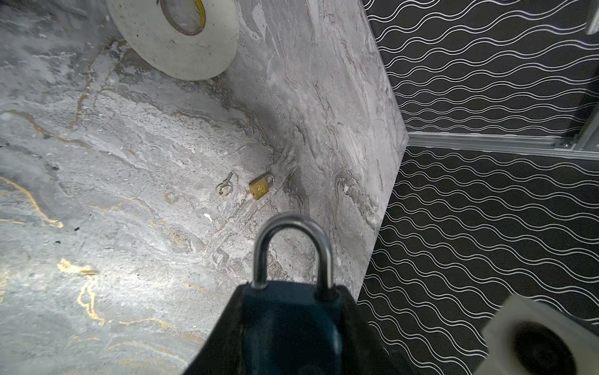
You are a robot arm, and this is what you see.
Query: Printing this photo line by line beginning at the top, would the blue padlock located at column 292, row 324 start printing later than the small brass padlock located at column 259, row 189?
Result: yes
Query: In OpenGL-style texture coordinates with v = 0 at the bottom of the image, which has the greater v, the small brass padlock located at column 259, row 189 or the blue padlock located at column 292, row 324?
Result: the small brass padlock
